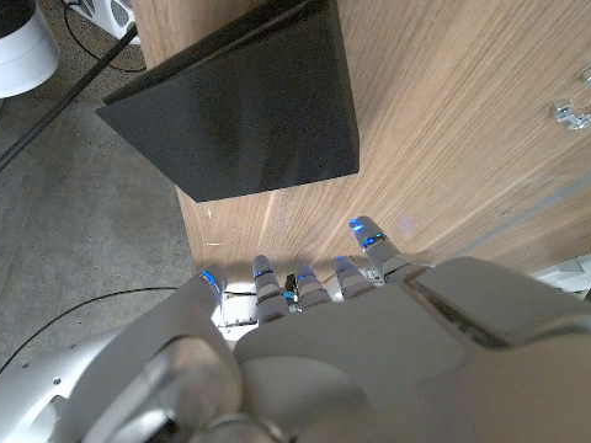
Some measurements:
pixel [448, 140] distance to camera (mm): 282
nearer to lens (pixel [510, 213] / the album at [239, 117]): album at [239, 117]
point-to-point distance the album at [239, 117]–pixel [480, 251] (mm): 521
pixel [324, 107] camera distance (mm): 190
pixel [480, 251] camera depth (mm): 540
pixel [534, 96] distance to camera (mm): 251
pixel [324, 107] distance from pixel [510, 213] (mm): 361
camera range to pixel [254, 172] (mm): 241
